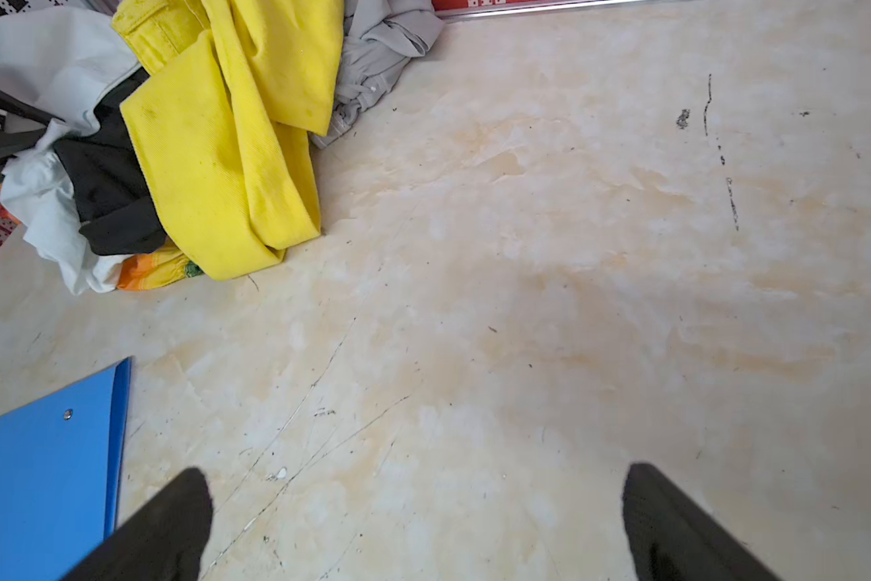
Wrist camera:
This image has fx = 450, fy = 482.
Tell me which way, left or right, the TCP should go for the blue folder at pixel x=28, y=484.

Left

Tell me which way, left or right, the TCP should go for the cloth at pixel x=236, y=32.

Left

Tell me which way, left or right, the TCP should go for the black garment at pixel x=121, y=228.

Left

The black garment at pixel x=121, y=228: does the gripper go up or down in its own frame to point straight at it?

Down

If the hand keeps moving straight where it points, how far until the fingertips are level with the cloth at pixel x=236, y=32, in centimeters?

31.8 cm

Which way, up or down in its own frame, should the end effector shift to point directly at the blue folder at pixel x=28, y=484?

Down

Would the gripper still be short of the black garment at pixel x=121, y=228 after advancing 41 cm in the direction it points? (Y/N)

N

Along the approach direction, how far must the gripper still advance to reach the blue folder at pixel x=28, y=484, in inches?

6.6 in

